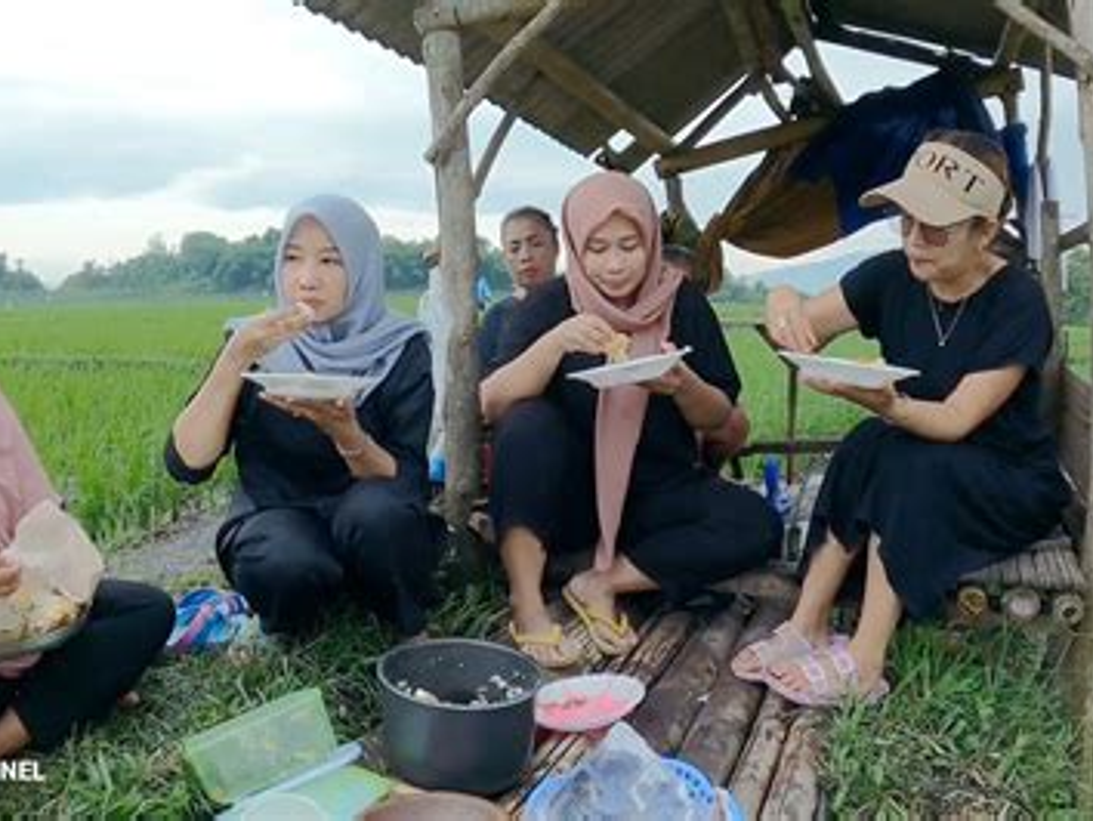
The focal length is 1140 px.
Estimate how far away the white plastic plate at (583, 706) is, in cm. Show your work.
Opposite edges: (535, 696), (644, 696)
Real size ≈ 23.7 cm
Size in pixels = 644 − 535 = 109 px
Depth = focal length × real size ÷ size in pixels = 1140 × 23.7 ÷ 109 = 247.9 cm
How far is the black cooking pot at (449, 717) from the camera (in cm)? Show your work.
Opposite edges: (376, 679), (543, 681)
Real size ≈ 31.2 cm
Size in pixels = √((543 − 376)² + (681 − 679)²) = 167 px
Depth = focal length × real size ÷ size in pixels = 1140 × 31.2 ÷ 167 = 213.0 cm
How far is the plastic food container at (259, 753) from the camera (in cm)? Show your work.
Opposite edges: (194, 776), (329, 716)
Real size ≈ 28.3 cm
Size in pixels = √((329 − 194)² + (776 − 716)²) = 148 px
Depth = focal length × real size ÷ size in pixels = 1140 × 28.3 ÷ 148 = 218.0 cm
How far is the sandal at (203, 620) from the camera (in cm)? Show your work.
Opposite edges: (175, 617), (252, 617)
Real size ≈ 20.5 cm
Size in pixels = 252 − 175 = 77 px
Depth = focal length × real size ÷ size in pixels = 1140 × 20.5 ÷ 77 = 303.5 cm
